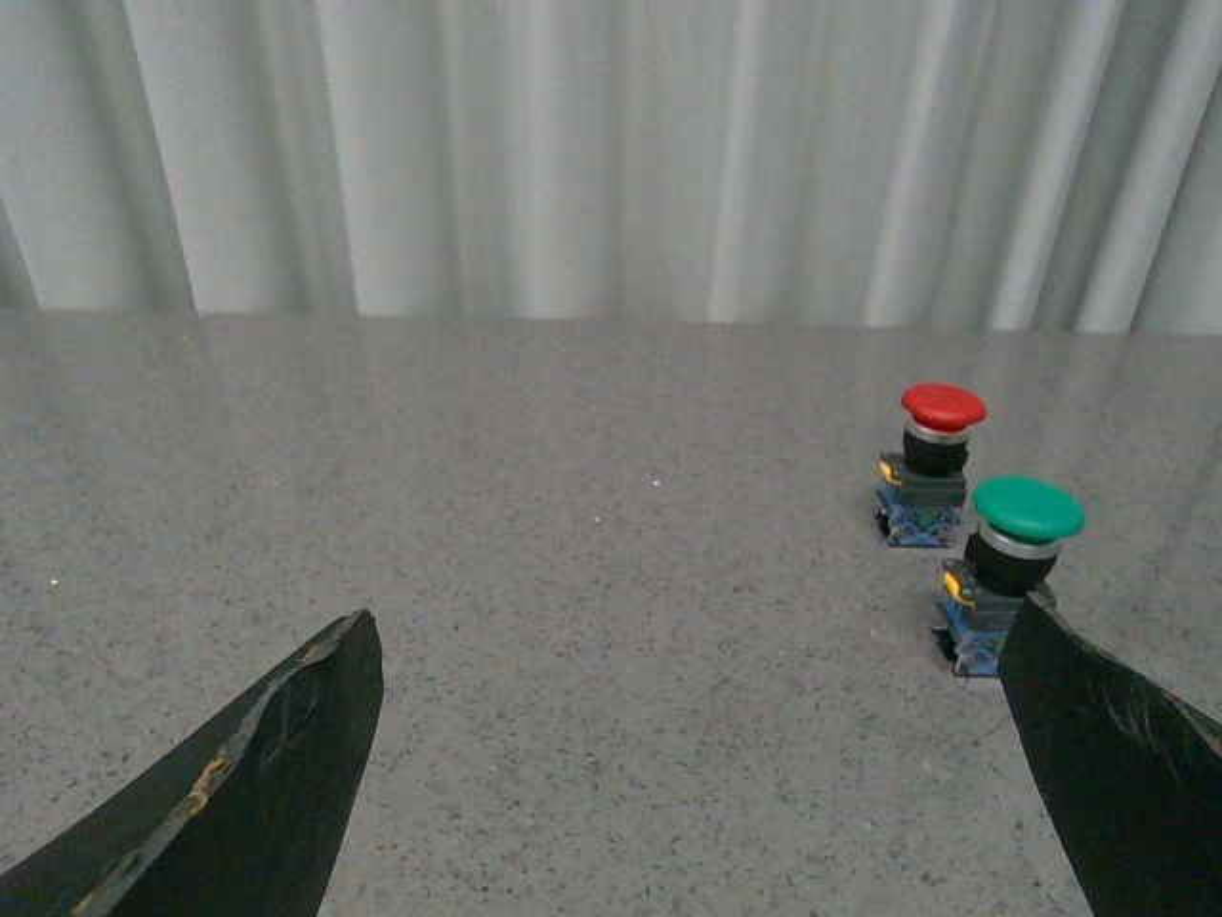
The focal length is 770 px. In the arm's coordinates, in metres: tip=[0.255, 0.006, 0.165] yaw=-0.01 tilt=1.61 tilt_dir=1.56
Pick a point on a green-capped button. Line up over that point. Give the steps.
Green-capped button: at (1024, 507)
Going straight down, the gripper lands: below the picture
Gap right in the picture ≈ 0.140 m
Gap up in the picture ≈ 0.153 m
Picture right, in the arm's axes = (cos(yaw), sin(yaw)) = (cos(-0.01), sin(-0.01)) = (1.000, -0.010)
Picture up, in the arm's axes = (-sin(yaw), cos(yaw)) = (0.010, 1.000)
Move = gap right × picture right + gap up × picture up = 0.140 × (1.000, -0.010) + 0.153 × (0.010, 1.000) = (0.142, 0.152) m
Goal = tip + move = (0.255, 0.006) + (0.142, 0.152) = (0.397, 0.158) m
Distance to move = √(0.142² + 0.152²) = 0.208 m
Lined up before moving (within 0.02 m)? 0.208 ≥ 0.02, so no
